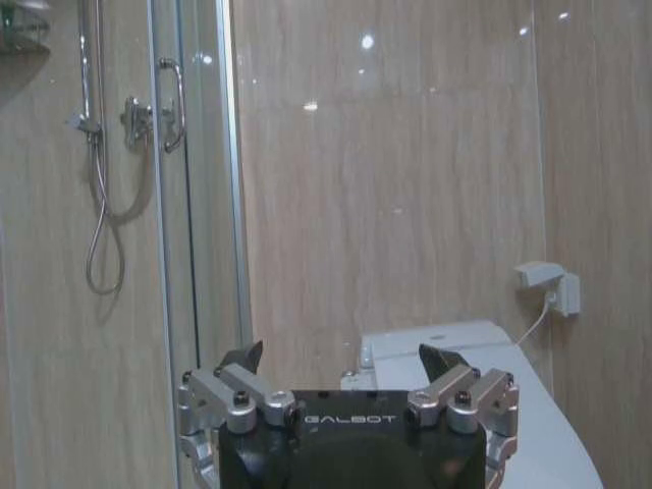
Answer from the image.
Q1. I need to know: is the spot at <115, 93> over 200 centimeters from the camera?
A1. no

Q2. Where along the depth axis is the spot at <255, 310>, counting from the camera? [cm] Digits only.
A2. 96

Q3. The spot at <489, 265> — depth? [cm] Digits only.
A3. 96

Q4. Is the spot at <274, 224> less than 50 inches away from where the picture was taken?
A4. yes

